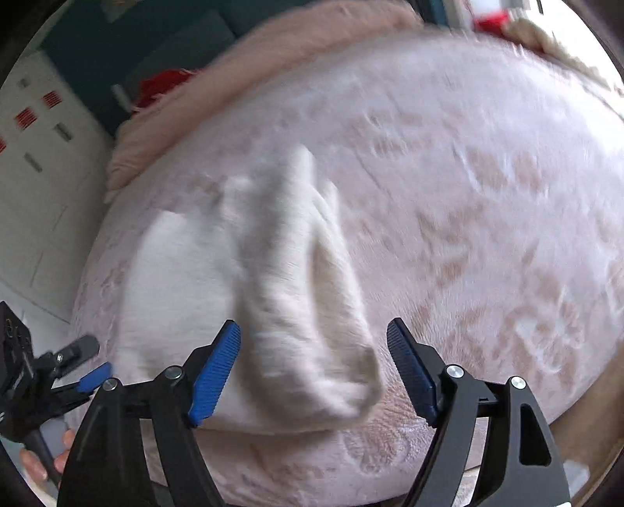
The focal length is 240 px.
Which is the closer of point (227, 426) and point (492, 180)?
point (227, 426)

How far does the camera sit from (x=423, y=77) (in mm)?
348

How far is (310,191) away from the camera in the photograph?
18.5 centimetres

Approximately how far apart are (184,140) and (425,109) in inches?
33.41

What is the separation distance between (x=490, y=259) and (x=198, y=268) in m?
0.25

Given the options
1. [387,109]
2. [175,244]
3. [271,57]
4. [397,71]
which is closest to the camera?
[175,244]

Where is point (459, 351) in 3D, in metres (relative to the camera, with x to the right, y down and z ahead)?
(0.104, 0.063, 0.143)

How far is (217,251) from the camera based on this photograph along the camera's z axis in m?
0.19

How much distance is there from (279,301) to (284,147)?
0.32 m

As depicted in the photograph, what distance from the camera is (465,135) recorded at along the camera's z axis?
234mm

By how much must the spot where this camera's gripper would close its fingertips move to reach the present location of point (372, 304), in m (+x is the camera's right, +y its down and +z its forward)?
(0.045, -0.004, 0.059)

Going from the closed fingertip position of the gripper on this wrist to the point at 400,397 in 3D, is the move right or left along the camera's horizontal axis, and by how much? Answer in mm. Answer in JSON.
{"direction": "right", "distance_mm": 60}

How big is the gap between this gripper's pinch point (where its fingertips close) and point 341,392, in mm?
39

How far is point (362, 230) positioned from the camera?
226 millimetres

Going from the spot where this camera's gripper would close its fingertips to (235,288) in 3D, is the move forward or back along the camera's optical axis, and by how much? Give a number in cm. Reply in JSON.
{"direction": "forward", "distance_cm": 3.5}

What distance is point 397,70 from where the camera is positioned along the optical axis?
15.78 inches

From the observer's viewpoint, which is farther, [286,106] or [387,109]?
[286,106]

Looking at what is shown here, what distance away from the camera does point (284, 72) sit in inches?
28.21

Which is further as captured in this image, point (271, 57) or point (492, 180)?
point (271, 57)

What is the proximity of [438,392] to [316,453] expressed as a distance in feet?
0.45

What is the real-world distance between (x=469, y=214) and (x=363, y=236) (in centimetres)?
10.6

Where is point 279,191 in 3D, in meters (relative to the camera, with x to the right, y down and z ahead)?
(-0.028, -0.057, 0.187)

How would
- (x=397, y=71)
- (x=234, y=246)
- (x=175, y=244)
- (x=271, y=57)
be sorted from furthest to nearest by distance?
(x=271, y=57) → (x=397, y=71) → (x=175, y=244) → (x=234, y=246)

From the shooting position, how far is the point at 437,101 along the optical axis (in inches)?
11.37

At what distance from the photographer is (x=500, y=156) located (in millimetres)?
199

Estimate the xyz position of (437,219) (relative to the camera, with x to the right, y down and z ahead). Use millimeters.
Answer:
(113, -40, 199)

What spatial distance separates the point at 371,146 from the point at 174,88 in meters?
1.31
